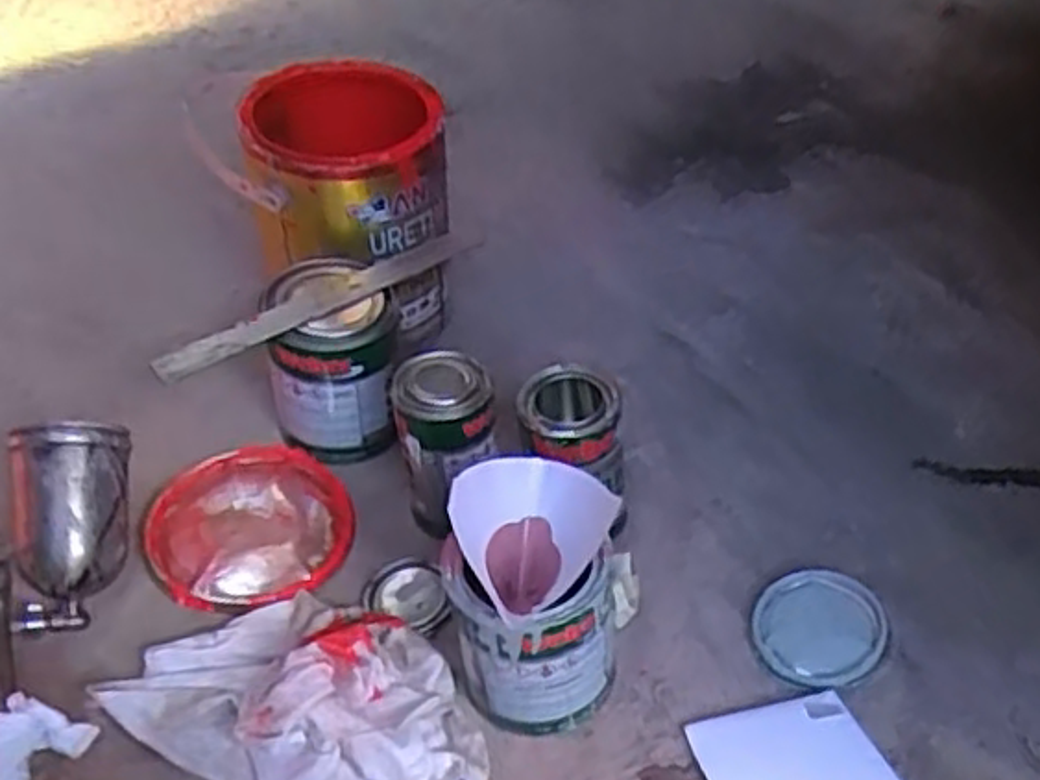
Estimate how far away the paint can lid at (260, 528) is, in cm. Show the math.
Edge pixels: (140, 532), (355, 532)
True size ≈ 16.7 cm
Apparent size = 355 − 140 = 215 px
Focal length ≈ 1040 px
Distance from the camera = focal length × true size / apparent size = 1040 × 16.7 / 215 = 80.8 cm
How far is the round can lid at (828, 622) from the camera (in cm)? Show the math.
Edge pixels: (748, 630), (890, 630)
True size ≈ 10.1 cm
Apparent size = 890 − 748 = 142 px
Distance from the camera = focal length × true size / apparent size = 1040 × 10.1 / 142 = 74.0 cm
